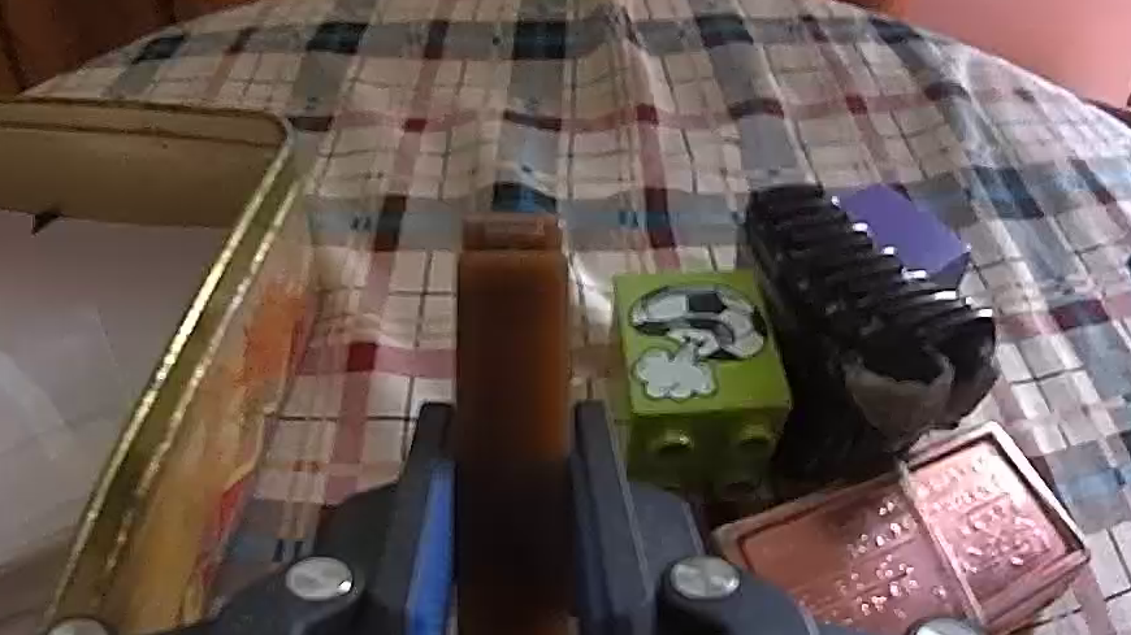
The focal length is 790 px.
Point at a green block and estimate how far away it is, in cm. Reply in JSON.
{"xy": [703, 396], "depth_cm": 14.1}
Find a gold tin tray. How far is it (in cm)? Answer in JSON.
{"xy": [118, 162], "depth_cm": 20.2}
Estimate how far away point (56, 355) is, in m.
0.143
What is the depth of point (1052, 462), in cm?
15.2
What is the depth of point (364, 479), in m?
0.164
